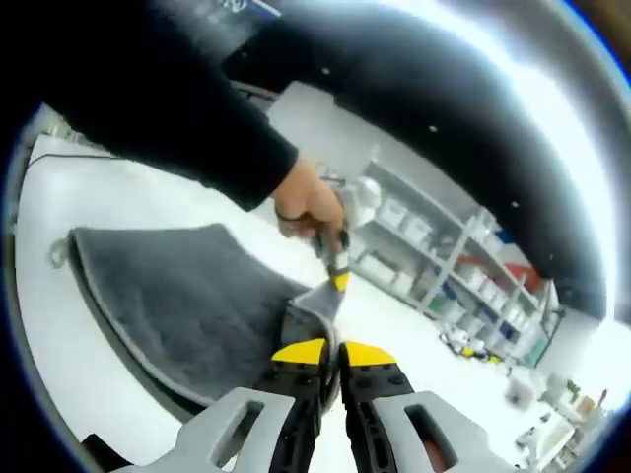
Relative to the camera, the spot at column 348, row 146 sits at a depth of 2.75 m.
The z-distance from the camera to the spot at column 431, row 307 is 2.61 m.
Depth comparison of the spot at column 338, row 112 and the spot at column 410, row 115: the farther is the spot at column 338, row 112.
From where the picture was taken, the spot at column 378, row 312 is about 0.66 m away.
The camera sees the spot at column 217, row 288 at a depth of 0.25 m.
